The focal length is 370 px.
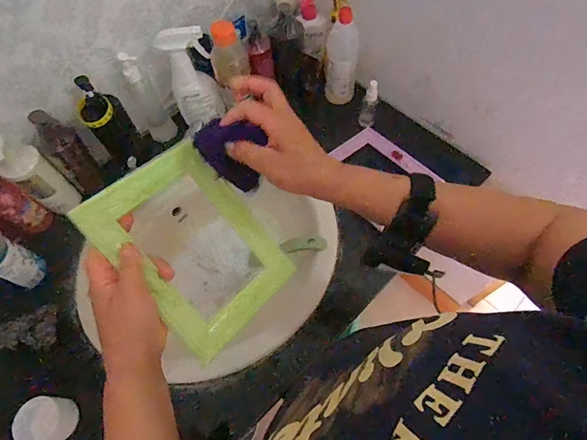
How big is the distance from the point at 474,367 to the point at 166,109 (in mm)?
754

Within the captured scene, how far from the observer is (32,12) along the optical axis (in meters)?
0.543

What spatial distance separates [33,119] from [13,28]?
130 mm

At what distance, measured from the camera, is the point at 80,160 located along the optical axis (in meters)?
0.697

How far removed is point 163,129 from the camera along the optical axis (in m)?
0.803

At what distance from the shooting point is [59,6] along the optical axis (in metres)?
0.564

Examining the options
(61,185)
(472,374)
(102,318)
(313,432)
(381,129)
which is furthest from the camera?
(381,129)

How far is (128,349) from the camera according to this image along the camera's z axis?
0.336 meters

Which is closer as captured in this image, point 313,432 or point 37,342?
point 313,432

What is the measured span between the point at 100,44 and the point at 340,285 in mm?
587

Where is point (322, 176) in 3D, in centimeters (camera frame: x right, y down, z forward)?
(2.9, -4.3, 36.3)

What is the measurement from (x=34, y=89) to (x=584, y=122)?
864 mm

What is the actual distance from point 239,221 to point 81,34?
17.64 inches

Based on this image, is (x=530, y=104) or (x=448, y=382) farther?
(x=530, y=104)

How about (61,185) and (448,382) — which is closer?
(448,382)

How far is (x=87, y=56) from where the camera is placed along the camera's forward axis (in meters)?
0.631

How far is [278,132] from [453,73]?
0.465 metres

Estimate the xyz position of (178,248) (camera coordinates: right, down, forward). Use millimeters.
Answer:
(-231, 57, 742)

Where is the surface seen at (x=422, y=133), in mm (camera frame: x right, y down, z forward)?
(276, -184, 791)

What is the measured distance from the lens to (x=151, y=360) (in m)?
0.347

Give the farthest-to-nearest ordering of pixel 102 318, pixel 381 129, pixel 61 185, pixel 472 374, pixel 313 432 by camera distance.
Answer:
pixel 381 129 → pixel 61 185 → pixel 102 318 → pixel 313 432 → pixel 472 374

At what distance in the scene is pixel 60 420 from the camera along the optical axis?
539 mm

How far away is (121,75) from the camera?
2.257 ft
